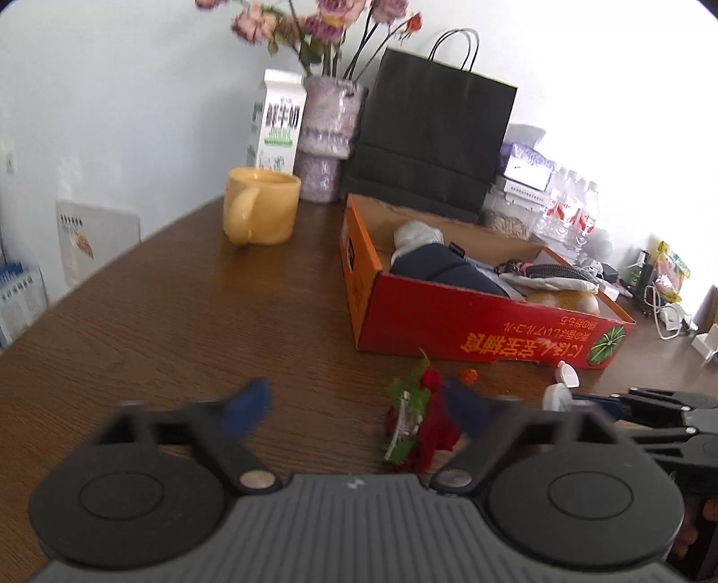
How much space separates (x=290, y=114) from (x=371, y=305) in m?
0.42

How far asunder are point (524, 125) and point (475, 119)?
125 millimetres

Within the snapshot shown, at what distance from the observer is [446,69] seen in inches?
19.03

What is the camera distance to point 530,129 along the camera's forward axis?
1.699 ft

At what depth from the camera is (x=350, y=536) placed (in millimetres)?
44

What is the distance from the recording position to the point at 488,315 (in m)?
0.25

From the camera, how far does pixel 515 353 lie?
0.28 metres

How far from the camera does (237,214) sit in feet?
1.07

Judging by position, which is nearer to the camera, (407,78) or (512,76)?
(407,78)

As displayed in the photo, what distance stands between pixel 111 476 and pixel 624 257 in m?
1.03

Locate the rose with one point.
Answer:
(431, 422)

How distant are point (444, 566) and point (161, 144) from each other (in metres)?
0.91

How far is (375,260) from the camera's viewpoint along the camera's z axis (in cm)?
24.1

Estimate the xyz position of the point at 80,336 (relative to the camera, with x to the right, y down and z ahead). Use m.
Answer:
(-0.210, 0.028, 0.190)

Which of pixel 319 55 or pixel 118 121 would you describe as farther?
pixel 118 121

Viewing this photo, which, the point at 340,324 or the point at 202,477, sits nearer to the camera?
the point at 202,477

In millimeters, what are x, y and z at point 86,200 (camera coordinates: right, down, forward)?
(-833, -306, 749)

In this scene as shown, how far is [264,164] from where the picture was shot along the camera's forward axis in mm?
521
